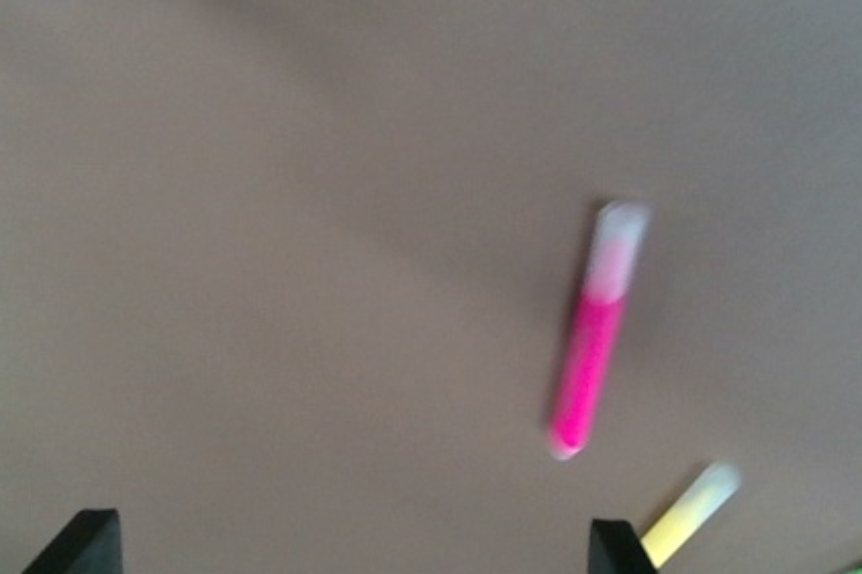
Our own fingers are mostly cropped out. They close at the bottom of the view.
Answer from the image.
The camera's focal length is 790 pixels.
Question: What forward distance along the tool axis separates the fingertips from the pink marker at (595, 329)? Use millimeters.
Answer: 147 millimeters

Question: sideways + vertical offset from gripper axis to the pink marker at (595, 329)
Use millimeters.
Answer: right 85 millimeters; up 25 millimeters

